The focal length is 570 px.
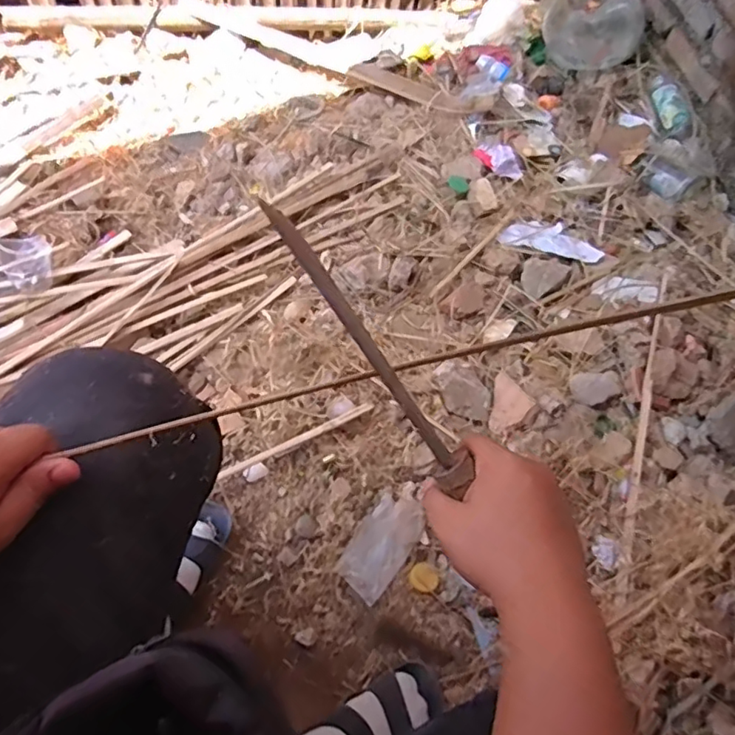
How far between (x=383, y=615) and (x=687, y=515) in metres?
0.422

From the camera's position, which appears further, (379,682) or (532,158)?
(532,158)

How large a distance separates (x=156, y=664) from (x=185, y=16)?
1353mm

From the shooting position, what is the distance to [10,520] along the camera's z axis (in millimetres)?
351

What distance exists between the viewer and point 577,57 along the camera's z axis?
1.317m

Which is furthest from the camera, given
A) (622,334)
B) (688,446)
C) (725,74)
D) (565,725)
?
(725,74)

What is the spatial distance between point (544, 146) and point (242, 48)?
2.287 feet

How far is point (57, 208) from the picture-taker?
3.340ft

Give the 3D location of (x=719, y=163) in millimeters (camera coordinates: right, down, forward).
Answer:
(725, -421, 1169)

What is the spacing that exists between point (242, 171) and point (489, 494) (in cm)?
92.8

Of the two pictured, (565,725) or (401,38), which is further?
(401,38)

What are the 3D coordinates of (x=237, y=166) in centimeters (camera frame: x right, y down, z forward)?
(-25.3, -39.3, 110.8)

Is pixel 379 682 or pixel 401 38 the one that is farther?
pixel 401 38

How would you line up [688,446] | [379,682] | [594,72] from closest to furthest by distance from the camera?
[379,682], [688,446], [594,72]

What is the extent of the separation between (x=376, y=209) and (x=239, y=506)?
1.941ft

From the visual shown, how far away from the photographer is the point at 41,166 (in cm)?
105.0

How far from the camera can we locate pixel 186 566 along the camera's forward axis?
28.49 inches

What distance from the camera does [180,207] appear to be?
3.490ft

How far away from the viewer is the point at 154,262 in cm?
98.6

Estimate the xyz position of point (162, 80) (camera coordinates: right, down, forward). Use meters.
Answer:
(-0.434, -0.606, 1.199)

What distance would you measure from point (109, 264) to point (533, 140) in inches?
34.24

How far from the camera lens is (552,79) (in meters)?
1.303

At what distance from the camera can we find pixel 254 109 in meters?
1.218
